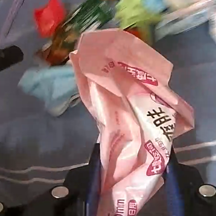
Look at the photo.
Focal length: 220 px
* **the pink wrapper seen at column 134, row 133 z-depth:** 0.108 m
* **deeper object, the spot at column 185, row 116 vs the spot at column 201, row 5:** the spot at column 201, row 5
* **the pink wrapper seen at column 134, row 133 → the spot at column 201, row 5 length:** 0.167 m
* **depth separation the spot at column 199, row 191 to the spot at column 215, row 154:** 0.092 m
* **the spot at column 193, row 35 depth (from camera):** 0.239 m
* **the spot at column 41, row 78 distance from lens:** 0.223 m
* **line length the spot at column 41, row 78 to the spot at column 122, row 43:** 0.125 m
* **range to the spot at column 122, row 43:** 0.125 m
